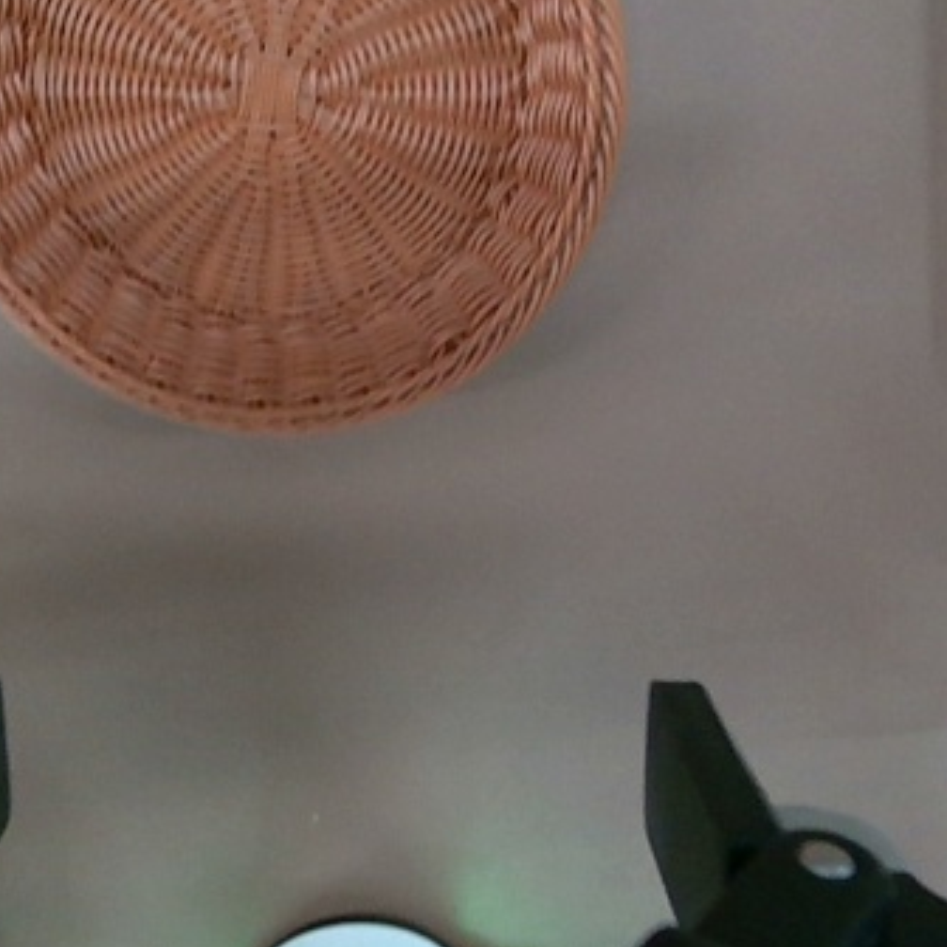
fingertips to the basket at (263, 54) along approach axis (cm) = 33.8
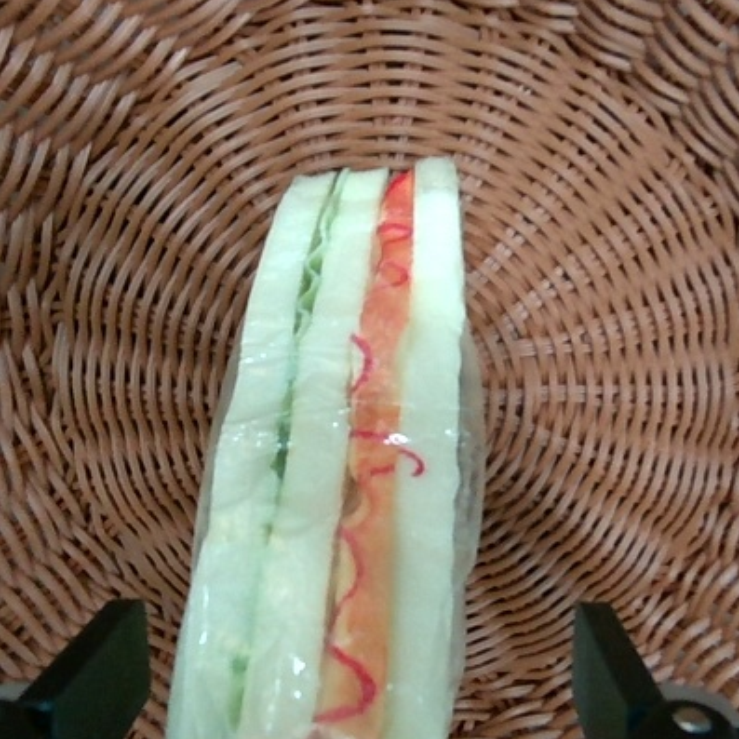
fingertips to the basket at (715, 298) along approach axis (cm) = 5.9
